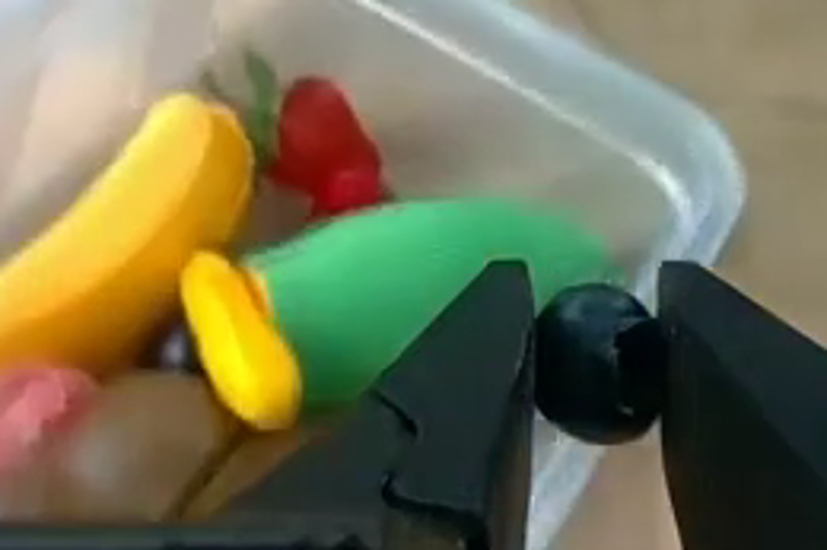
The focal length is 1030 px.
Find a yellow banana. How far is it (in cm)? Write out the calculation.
Location: (74, 300)
Opposite edges: (0, 368), (243, 138)
Size in the image = √((243 − 0)² + (368 − 138)²) = 335 px
Real size ≈ 7.7 cm
Distance = focal length × real size / size in the image = 1030 × 7.7 / 335 = 23.7 cm
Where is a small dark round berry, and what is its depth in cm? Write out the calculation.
Location: (605, 344)
Opposite edges: (601, 287), (601, 443)
Size in the image = 443 − 287 = 156 px
Real size ≈ 1.5 cm
Distance = focal length × real size / size in the image = 1030 × 1.5 / 156 = 9.9 cm
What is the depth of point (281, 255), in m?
0.233
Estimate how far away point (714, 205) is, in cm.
22.5
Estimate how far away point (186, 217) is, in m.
0.242
